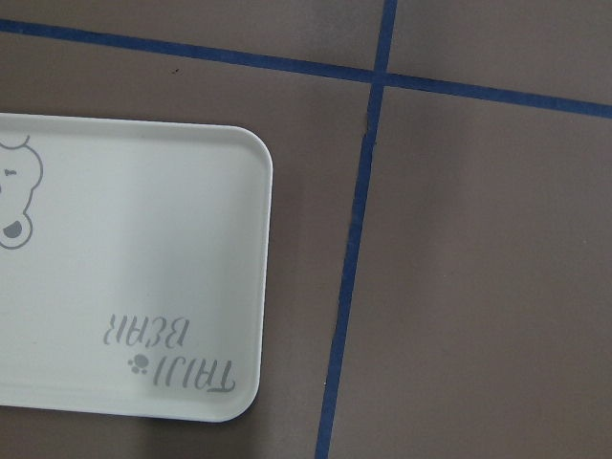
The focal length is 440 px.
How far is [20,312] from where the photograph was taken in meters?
0.346

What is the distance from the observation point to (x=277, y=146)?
13.68 inches

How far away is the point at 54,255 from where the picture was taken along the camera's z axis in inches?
13.66

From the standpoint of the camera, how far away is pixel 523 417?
34.2 centimetres

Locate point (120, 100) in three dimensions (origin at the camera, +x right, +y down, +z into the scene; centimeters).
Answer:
(-14.7, -10.1, 35.0)

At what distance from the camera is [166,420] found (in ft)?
1.129

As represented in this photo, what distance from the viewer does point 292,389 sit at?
34.4 cm

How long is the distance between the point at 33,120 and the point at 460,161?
336 millimetres

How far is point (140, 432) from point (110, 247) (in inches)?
5.78

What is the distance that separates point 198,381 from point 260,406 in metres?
0.052

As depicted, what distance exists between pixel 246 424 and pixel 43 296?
187mm

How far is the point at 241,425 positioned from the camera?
34.4cm

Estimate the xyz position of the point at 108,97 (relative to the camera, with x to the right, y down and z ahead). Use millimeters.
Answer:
(-157, -104, 350)

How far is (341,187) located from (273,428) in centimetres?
19.5

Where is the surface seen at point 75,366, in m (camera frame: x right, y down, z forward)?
(-0.181, 0.108, 0.345)

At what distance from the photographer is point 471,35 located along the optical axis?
1.142ft

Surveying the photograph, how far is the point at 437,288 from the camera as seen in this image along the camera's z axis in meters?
0.345
